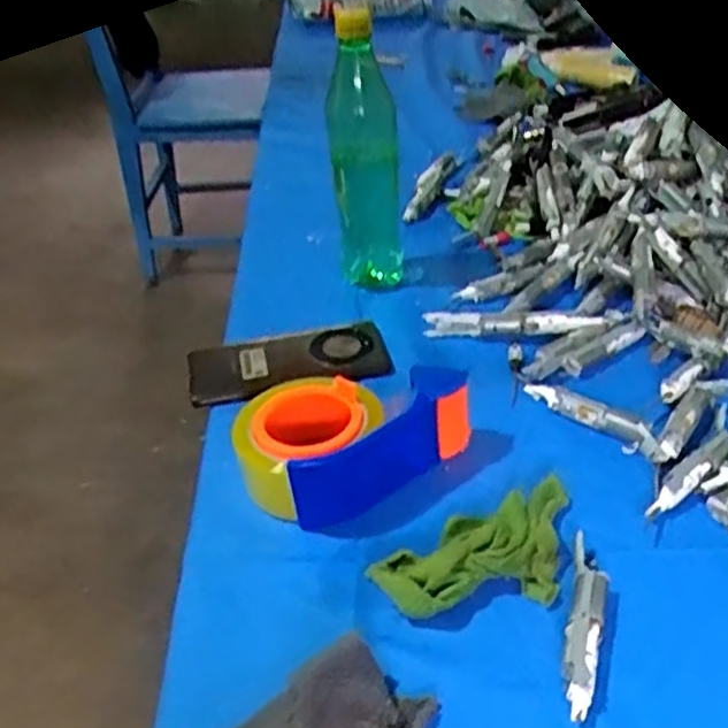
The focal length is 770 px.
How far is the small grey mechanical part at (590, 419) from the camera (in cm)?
58.8
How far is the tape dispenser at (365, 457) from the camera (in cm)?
55.1
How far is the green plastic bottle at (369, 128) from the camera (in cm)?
70.4
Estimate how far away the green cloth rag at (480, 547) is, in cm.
48.3
